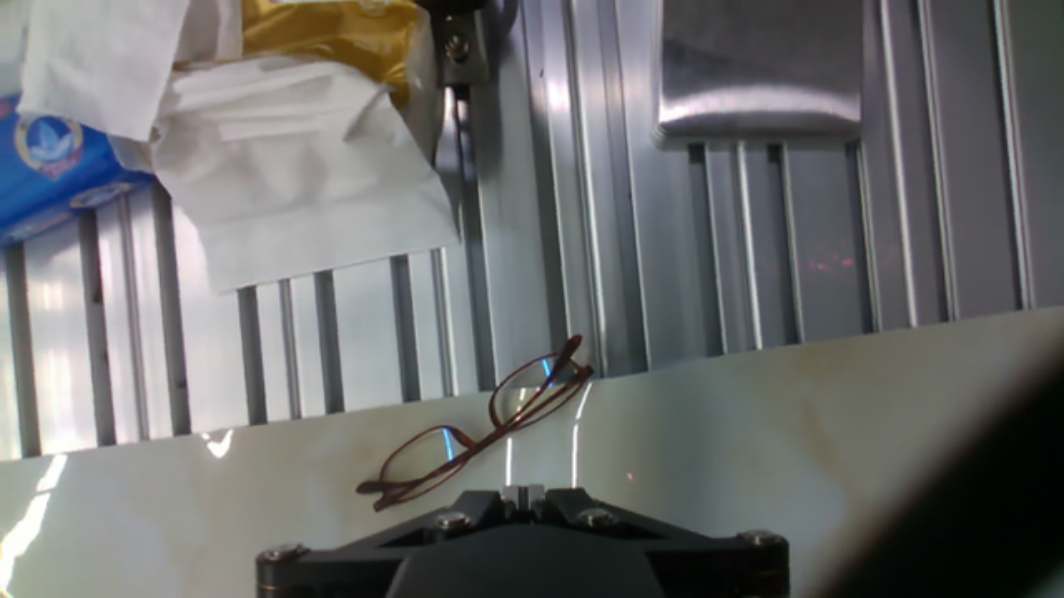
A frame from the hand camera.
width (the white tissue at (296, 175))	12.4 cm
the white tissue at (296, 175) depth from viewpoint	36.3 cm
